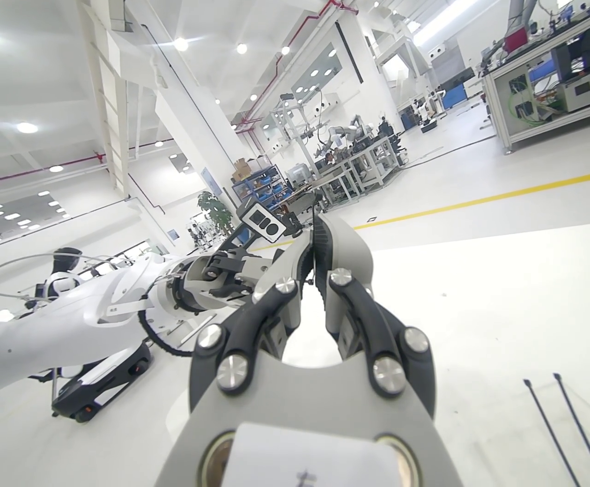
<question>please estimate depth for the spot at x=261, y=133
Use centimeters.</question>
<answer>I'd estimate 684.5 centimeters.</answer>
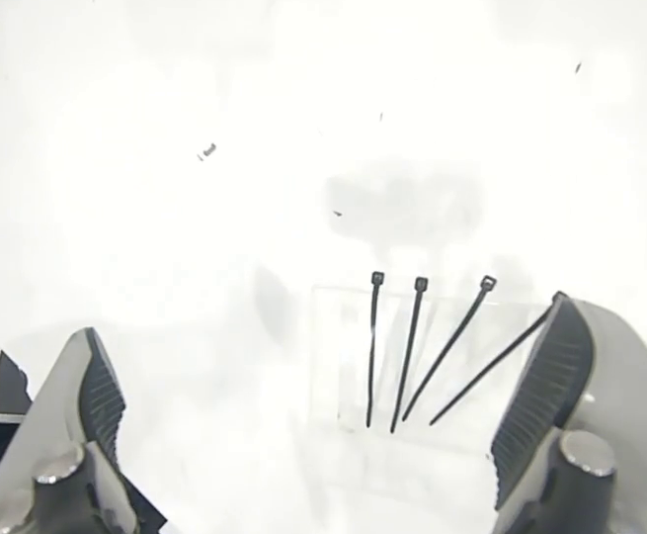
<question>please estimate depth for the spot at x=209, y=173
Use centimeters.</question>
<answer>I'd estimate 23.3 centimeters.</answer>
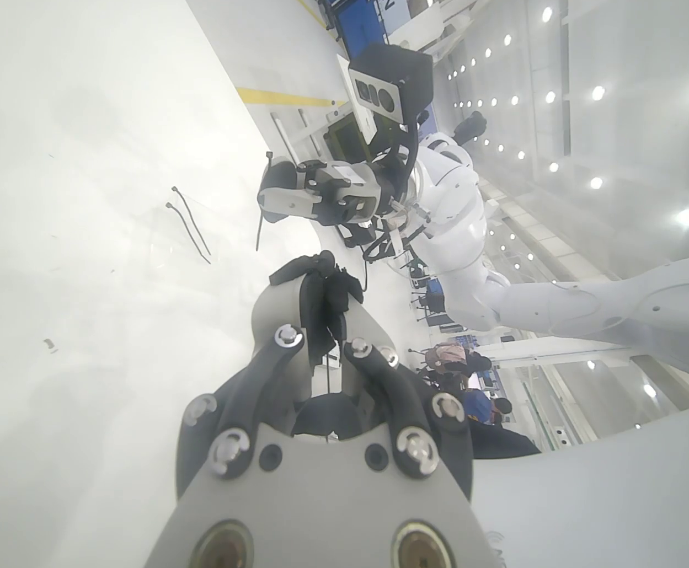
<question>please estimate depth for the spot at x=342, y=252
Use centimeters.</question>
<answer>I'd estimate 263.1 centimeters.</answer>
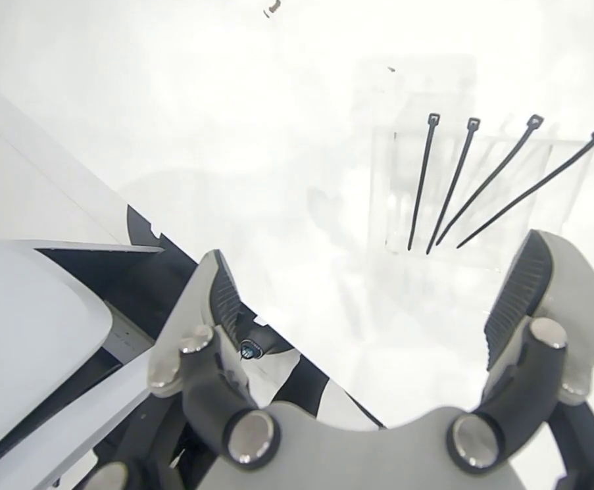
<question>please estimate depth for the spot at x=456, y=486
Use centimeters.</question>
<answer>I'd estimate 4.8 centimeters.</answer>
